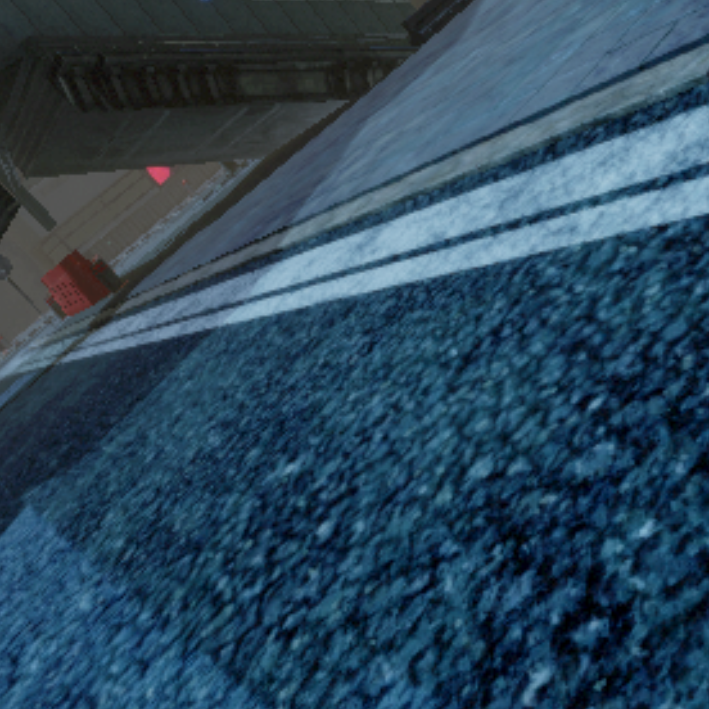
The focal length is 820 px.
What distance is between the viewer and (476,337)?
7.13ft

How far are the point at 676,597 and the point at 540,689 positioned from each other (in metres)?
0.22

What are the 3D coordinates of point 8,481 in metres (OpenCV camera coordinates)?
(-2.22, 0.78, 5.56)

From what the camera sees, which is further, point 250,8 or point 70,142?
point 70,142

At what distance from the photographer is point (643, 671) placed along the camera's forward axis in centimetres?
104

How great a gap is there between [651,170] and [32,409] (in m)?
7.09

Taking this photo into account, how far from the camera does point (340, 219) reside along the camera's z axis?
15.9ft

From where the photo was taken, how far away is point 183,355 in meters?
4.91

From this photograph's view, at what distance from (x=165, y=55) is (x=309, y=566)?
9.23 meters

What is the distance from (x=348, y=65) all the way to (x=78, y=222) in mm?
19776

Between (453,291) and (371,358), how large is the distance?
34 centimetres

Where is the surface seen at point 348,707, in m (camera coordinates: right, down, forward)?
(-0.01, 0.56, 1.39)

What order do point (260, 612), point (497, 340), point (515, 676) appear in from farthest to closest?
1. point (497, 340)
2. point (260, 612)
3. point (515, 676)

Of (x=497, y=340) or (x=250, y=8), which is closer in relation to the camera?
(x=497, y=340)

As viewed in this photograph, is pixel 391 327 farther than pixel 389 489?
Yes

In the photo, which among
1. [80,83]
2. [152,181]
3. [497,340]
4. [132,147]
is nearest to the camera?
[497,340]

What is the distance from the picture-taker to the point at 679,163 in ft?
7.02

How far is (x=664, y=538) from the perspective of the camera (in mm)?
1179

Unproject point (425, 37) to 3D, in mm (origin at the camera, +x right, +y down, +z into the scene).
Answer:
(1051, -4696, 11594)

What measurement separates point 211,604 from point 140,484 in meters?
1.38

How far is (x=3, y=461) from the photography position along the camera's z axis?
6526 mm

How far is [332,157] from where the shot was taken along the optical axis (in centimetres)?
758

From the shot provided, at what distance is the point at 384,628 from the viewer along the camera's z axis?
4.88 feet
